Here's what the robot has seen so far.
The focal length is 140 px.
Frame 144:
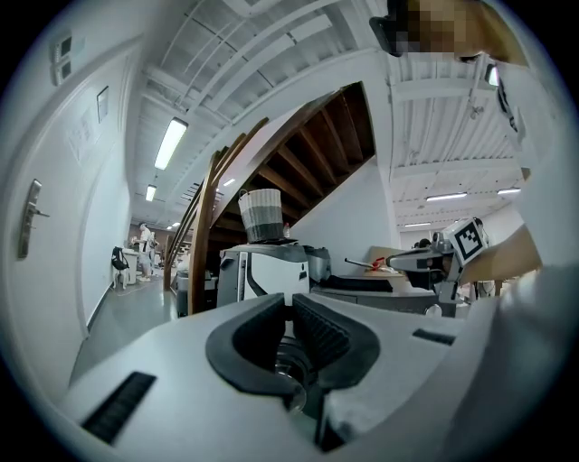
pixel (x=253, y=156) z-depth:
130 centimetres
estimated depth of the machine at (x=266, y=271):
85 centimetres
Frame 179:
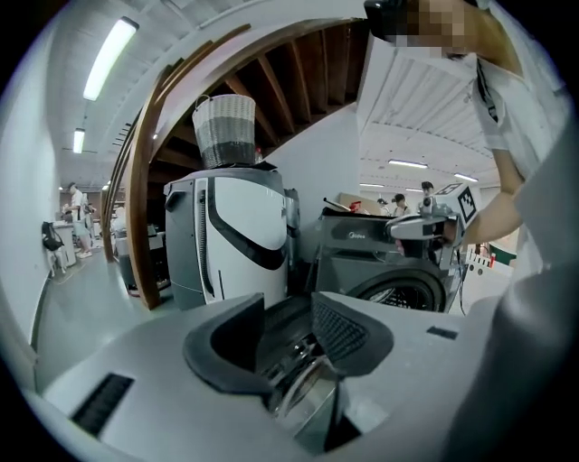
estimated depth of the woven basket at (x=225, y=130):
61 centimetres
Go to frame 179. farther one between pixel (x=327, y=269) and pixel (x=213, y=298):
pixel (x=213, y=298)
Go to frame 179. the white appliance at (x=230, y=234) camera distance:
57 centimetres
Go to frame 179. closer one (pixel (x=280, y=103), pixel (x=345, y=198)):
pixel (x=280, y=103)
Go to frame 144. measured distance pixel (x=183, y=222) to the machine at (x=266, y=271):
209 centimetres
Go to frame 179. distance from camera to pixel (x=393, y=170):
337 centimetres
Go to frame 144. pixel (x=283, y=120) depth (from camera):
114 centimetres
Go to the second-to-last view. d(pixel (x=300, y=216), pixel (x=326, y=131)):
134 centimetres
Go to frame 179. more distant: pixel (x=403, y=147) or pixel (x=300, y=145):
pixel (x=403, y=147)
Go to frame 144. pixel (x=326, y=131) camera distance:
120 centimetres
